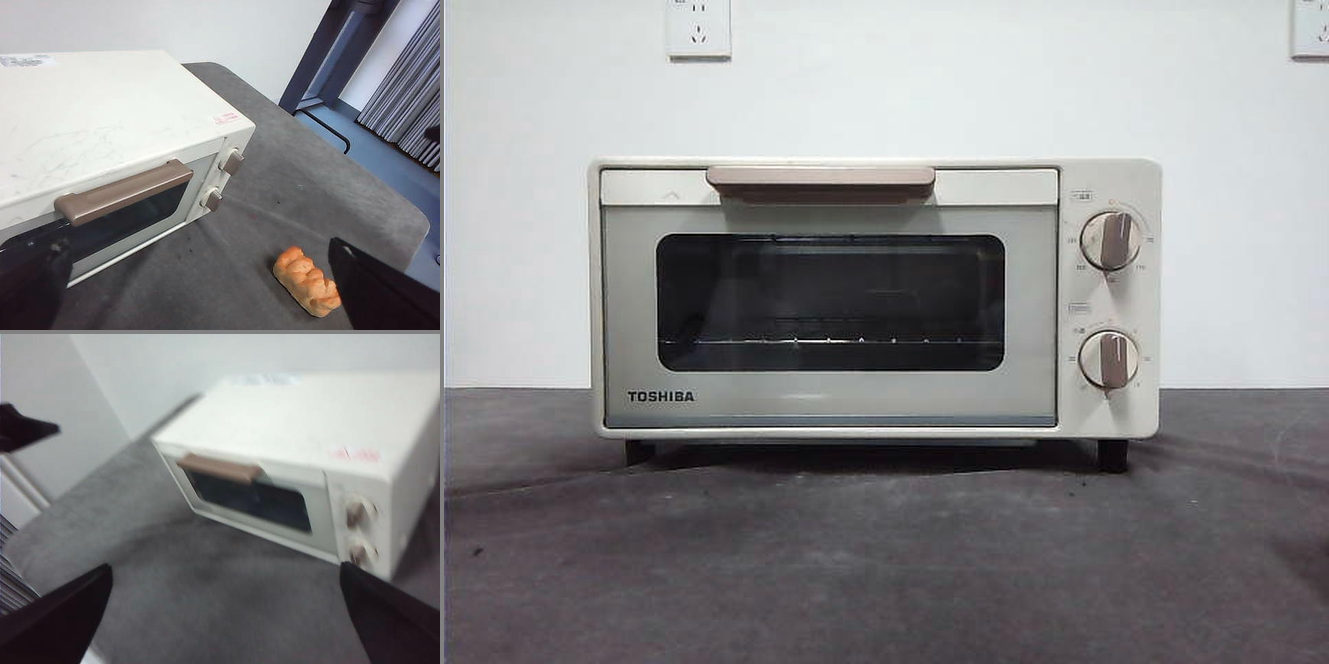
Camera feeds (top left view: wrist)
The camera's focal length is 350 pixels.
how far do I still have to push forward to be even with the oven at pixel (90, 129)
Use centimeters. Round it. 22 cm
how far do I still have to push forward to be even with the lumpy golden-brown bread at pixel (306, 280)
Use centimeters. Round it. 31 cm
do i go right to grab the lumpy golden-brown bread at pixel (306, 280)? Yes
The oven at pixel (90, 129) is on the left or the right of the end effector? Left
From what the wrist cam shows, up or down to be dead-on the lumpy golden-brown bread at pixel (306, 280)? Down
